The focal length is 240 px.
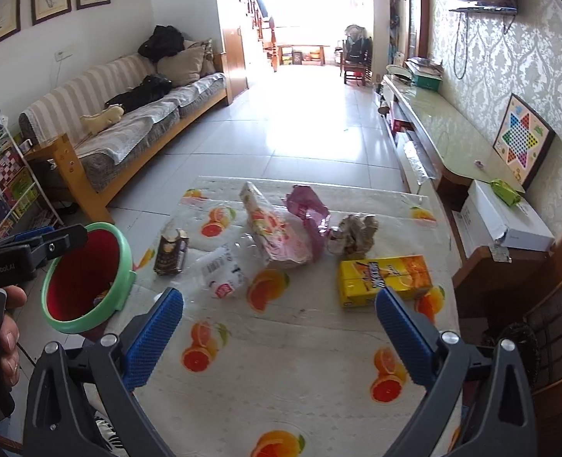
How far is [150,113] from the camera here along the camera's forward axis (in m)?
1.200

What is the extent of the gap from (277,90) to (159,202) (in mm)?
2107

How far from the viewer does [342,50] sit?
2453 mm

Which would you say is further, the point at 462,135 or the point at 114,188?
the point at 114,188

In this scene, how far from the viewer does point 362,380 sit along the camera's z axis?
0.233m

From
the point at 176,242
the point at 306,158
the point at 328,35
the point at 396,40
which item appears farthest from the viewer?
the point at 328,35

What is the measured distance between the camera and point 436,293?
298 millimetres

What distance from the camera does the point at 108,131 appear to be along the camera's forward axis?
1.097 metres

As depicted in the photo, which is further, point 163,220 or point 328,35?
point 328,35

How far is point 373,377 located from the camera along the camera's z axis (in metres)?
0.234

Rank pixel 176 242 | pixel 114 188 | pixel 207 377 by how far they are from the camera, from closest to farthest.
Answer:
pixel 207 377 < pixel 176 242 < pixel 114 188

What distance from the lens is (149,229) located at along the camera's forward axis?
1046mm

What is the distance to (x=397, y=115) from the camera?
1179 millimetres

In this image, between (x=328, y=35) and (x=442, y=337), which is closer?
(x=442, y=337)

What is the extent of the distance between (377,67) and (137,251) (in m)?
3.270

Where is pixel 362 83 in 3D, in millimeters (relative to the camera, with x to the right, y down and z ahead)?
(1117, -1959, 2666)

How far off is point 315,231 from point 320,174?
3.261ft

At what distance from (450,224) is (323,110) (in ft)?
5.603

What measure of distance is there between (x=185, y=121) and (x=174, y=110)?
207 millimetres

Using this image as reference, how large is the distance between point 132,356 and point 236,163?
1.415 metres

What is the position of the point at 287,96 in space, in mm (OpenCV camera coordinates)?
(78, -1434, 2308)

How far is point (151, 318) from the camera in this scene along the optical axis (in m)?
0.081

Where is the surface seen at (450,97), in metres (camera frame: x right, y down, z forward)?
(1.141, -0.862, 1.110)
